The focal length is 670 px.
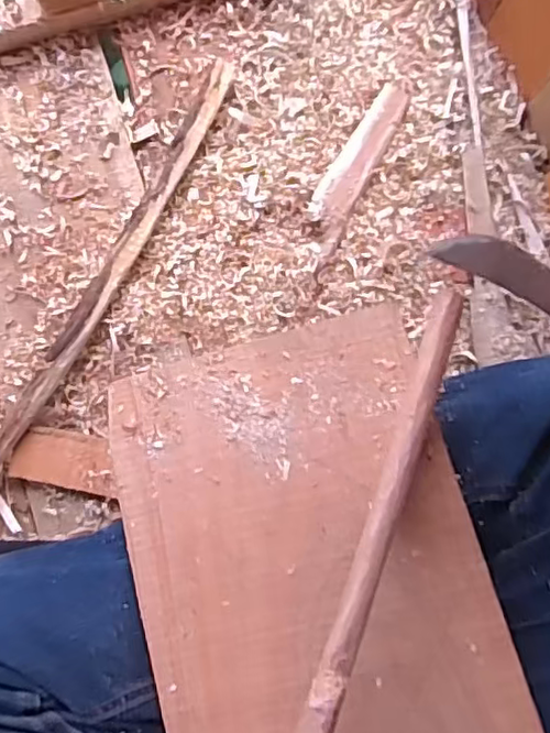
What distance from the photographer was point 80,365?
22.91 inches

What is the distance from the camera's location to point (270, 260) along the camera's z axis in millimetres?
589

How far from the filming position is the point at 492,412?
0.42 m

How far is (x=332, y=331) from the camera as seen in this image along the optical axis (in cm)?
42.5

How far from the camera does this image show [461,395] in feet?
1.48

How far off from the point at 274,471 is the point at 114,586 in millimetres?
126

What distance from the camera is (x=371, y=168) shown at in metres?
0.59

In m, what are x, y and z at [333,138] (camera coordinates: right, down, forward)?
(0.052, -0.205, 0.596)

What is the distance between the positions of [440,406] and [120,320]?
0.28 m

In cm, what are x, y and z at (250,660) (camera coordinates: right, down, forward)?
(-1.5, 16.9, 39.1)

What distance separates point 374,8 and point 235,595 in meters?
0.52

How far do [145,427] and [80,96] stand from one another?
1.158ft

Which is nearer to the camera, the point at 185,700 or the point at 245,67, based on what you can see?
the point at 185,700

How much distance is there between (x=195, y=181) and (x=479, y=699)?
44.8 centimetres

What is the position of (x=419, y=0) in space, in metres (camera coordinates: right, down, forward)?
(0.130, -0.331, 0.605)

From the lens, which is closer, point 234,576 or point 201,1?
point 234,576

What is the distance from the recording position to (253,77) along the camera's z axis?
60.3cm

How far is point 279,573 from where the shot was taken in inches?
15.68

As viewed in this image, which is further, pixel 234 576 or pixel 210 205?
pixel 210 205

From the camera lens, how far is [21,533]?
57.2 cm

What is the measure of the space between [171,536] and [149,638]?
60mm
